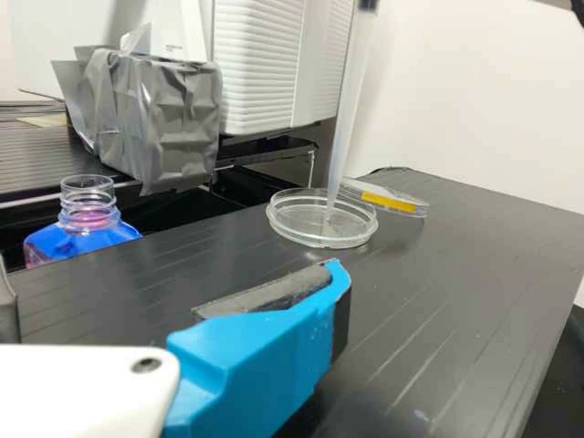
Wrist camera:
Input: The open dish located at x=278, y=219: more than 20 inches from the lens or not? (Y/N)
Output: N
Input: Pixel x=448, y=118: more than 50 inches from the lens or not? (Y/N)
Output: N
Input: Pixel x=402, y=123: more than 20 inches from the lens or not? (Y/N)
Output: Y
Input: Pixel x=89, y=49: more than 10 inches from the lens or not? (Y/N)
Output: Y
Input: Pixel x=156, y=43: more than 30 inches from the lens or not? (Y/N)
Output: N
